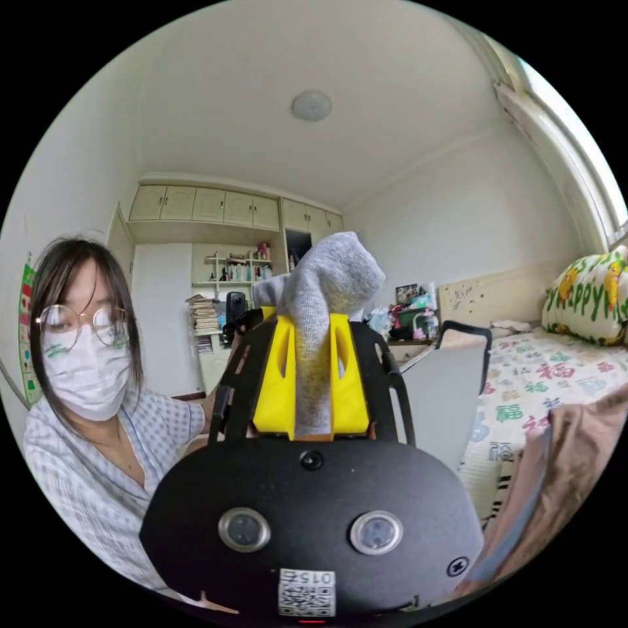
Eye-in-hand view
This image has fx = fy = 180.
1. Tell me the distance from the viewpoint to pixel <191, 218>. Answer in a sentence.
Along the camera's viewing axis, pixel <191, 218> is 2.05m out.
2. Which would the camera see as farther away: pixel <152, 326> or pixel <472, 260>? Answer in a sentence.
Of pixel <152, 326> and pixel <472, 260>, the more distant from the viewpoint is pixel <152, 326>.
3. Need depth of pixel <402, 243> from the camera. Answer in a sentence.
In this image, the depth of pixel <402, 243> is roughly 2.67m.
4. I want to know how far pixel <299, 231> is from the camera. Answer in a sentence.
The depth at pixel <299, 231> is 2.94m.
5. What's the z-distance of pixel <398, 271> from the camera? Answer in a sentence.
The depth at pixel <398, 271> is 2.79m.
